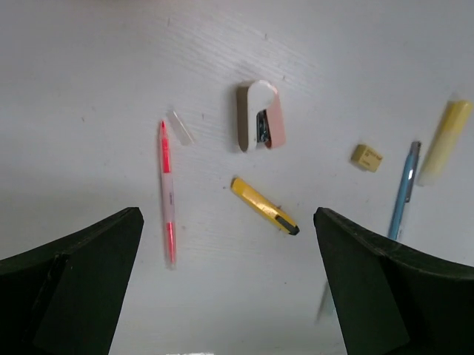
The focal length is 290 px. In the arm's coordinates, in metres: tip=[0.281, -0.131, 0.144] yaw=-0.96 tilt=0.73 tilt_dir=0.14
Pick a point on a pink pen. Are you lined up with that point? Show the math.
Pink pen: pixel (167, 177)
Where the gripper would land if lowered vertically: (179, 166)
Gap right in the image ≈ -0.012 m
Gap up in the image ≈ -0.009 m
Image right, in the arm's axes = (cos(yaw), sin(yaw)) = (cos(-0.96), sin(-0.96)) = (0.574, -0.819)
Image up, in the arm's axes = (-sin(yaw), cos(yaw)) = (0.819, 0.574)
Move = gap right × image right + gap up × image up = -0.012 × (0.574, -0.819) + (-0.009) × (0.819, 0.574) = (-0.014, 0.005) m
Target = tip + move = (0.281, -0.131) + (-0.014, 0.005) = (0.267, -0.126) m
Distance to move = √((-0.014)² + 0.005²) = 0.015 m
Lined up (within 0.02 m)? 0.015 < 0.02, so yes
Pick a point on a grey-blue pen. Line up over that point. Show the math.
Grey-blue pen: pixel (395, 232)
Where the gripper would land if lowered vertically: (179, 166)
Gap right in the image ≈ 0.291 m
Gap up in the image ≈ -0.116 m
Image right, in the arm's axes = (cos(yaw), sin(yaw)) = (cos(-0.96), sin(-0.96)) = (0.574, -0.819)
Image up, in the arm's axes = (-sin(yaw), cos(yaw)) = (0.819, 0.574)
Move = gap right × image right + gap up × image up = 0.291 × (0.574, -0.819) + (-0.116) × (0.819, 0.574) = (0.072, -0.305) m
Target = tip + move = (0.281, -0.131) + (0.072, -0.305) = (0.353, -0.436) m
Distance to move = √(0.072² + (-0.305)²) = 0.313 m
Lined up to begin with (within 0.02 m)? 0.313 ≥ 0.02, so no
